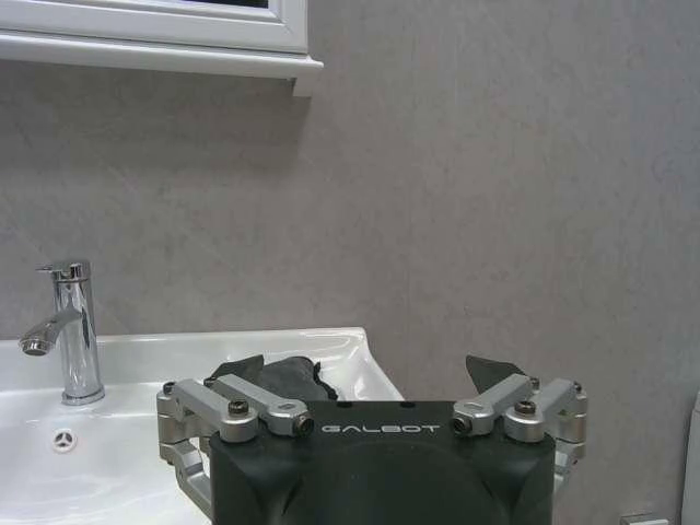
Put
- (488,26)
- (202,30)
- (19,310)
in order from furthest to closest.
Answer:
(488,26), (19,310), (202,30)

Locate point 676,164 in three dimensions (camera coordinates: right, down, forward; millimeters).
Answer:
(623, -194, 793)

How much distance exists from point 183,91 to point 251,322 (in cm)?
35.7

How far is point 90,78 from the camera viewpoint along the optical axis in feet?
1.94

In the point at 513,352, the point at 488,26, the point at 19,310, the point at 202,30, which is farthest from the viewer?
the point at 513,352

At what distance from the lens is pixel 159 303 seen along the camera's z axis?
64.3cm

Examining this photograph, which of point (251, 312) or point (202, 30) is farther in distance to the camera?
point (251, 312)

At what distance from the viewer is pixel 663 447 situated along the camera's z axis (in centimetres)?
86.2

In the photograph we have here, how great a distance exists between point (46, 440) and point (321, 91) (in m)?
0.59

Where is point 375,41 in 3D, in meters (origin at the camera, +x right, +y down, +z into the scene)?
(0.049, -0.351, 0.657)

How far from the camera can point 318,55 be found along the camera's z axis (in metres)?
0.64

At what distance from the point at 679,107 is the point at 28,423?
1.15m

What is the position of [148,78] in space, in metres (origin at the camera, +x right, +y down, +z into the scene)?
(-0.279, -0.270, 0.604)

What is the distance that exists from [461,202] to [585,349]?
37.8 centimetres

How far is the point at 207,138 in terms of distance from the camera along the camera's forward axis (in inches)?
24.75

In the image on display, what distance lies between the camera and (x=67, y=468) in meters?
0.52

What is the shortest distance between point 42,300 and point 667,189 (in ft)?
3.54

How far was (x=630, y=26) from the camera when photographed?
74.2 cm

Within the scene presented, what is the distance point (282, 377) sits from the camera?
0.56m

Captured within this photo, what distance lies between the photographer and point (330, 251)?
684 millimetres

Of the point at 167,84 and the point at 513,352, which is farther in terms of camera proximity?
the point at 513,352

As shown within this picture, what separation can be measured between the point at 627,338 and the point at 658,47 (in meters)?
0.53
